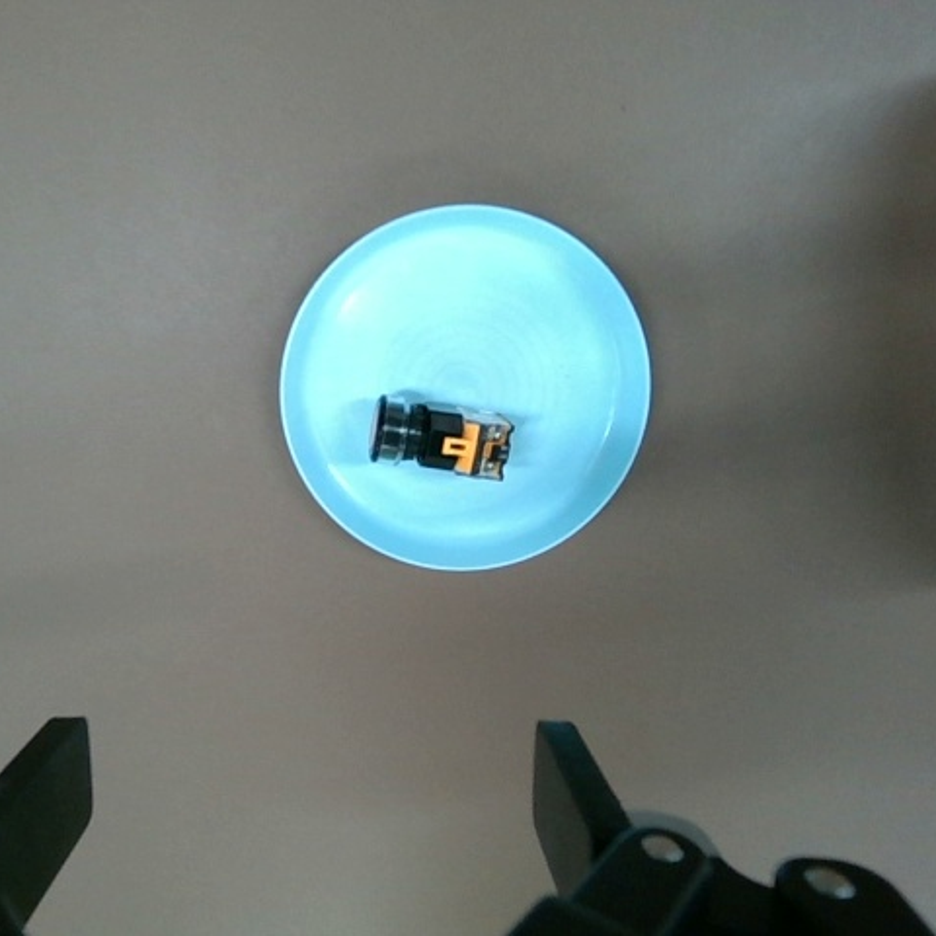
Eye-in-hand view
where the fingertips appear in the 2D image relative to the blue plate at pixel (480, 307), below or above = below
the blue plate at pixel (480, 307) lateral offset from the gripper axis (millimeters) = right: 72
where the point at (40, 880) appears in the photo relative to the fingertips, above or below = below
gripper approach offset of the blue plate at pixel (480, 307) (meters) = 0.233
